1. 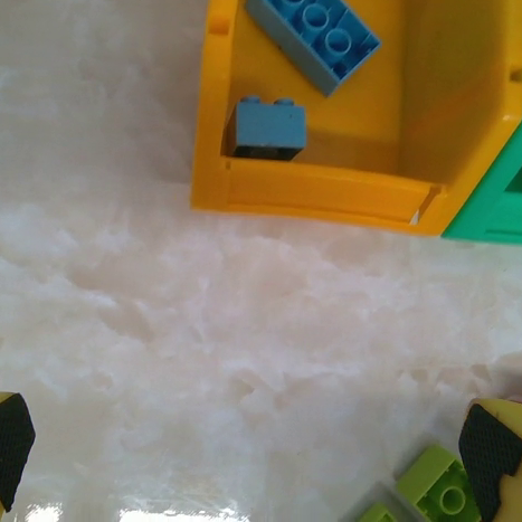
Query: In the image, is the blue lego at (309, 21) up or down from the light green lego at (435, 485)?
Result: Up
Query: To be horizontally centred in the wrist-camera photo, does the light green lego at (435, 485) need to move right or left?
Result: Left
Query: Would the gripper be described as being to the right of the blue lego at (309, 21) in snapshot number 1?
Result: No
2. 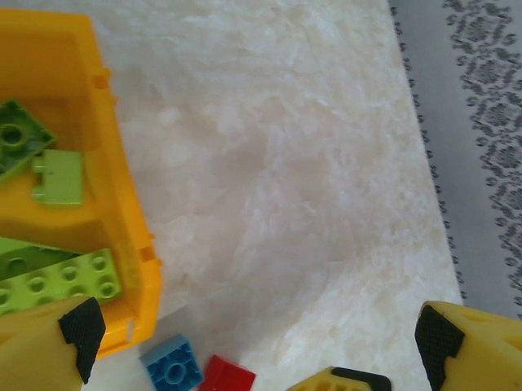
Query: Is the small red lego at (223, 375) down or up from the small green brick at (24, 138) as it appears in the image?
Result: Down
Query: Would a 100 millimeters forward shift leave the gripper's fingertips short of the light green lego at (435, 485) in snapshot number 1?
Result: No
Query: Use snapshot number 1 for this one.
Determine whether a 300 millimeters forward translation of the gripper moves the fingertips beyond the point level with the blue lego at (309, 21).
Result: Yes
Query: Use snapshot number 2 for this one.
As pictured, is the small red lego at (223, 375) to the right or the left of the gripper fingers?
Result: Left
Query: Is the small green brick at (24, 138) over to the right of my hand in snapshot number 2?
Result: No
